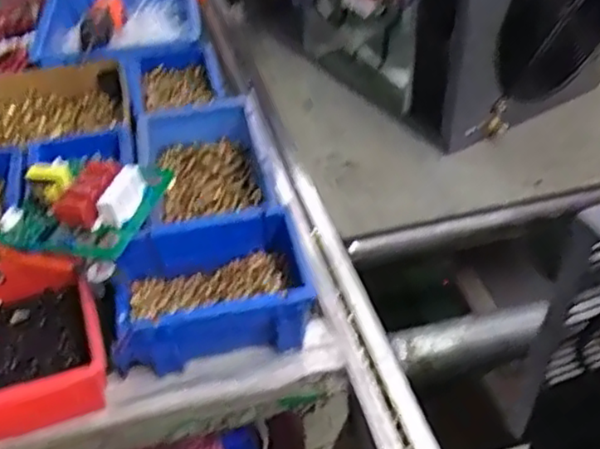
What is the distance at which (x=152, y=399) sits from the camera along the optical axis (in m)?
0.495

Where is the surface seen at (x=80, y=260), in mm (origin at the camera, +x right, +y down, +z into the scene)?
(-175, 29, 516)

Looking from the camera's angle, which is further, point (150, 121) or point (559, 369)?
point (150, 121)

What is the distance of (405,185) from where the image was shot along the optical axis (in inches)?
27.43

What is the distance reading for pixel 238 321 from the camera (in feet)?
1.625

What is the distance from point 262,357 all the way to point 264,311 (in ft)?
0.199

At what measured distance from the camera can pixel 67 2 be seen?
93.3cm

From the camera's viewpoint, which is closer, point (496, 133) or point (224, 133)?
point (224, 133)

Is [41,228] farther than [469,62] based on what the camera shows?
No

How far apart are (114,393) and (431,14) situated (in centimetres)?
49.9

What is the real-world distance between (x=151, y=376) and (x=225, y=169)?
0.784 ft

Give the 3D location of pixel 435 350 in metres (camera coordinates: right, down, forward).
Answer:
(0.118, 0.110, 0.580)

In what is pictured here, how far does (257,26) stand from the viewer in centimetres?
102.3

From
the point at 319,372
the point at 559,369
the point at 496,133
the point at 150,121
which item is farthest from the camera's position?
the point at 496,133

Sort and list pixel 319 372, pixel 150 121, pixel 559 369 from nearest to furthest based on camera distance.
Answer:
1. pixel 559 369
2. pixel 319 372
3. pixel 150 121

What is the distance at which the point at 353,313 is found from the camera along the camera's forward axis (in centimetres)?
58.7

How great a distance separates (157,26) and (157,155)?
0.367 meters

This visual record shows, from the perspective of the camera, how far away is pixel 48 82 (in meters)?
0.791

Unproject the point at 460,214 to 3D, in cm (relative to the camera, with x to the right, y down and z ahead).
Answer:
(16.5, -1.1, 68.6)

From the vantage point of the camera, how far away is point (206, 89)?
2.602 feet

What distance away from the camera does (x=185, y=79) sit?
2.577 feet

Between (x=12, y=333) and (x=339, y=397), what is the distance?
0.278 metres

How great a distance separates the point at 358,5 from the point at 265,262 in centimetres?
43.0
